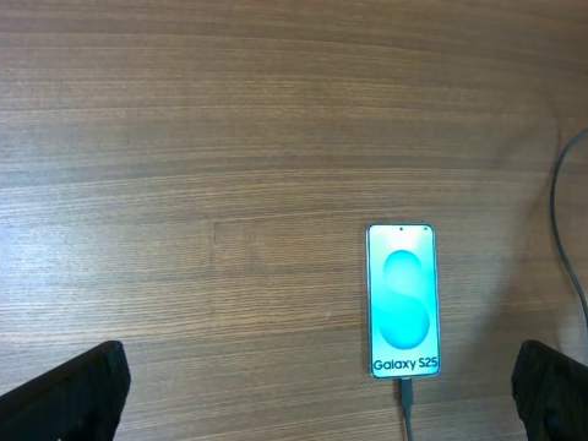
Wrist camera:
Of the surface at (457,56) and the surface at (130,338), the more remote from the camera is the surface at (457,56).
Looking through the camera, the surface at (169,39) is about 39.6 cm away.
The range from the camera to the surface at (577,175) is 43.6 cm.
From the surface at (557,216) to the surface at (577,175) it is 5.9 cm.
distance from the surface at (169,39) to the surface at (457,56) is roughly 30.9 cm
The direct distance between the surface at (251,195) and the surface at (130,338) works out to 16.3 cm.
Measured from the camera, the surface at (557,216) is 42.4 cm away.
